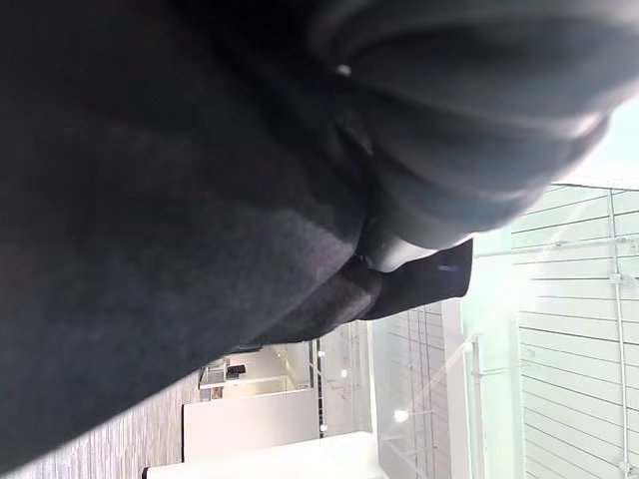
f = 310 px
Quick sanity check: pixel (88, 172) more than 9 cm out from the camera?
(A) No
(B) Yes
A

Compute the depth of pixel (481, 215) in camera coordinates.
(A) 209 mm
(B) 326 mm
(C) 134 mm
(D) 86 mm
D

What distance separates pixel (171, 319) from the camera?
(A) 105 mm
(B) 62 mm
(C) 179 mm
B

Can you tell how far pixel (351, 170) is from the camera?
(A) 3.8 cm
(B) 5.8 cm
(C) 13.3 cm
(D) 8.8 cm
D

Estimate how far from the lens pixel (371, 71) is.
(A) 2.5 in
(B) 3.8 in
A

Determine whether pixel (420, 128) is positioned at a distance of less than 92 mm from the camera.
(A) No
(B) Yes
B

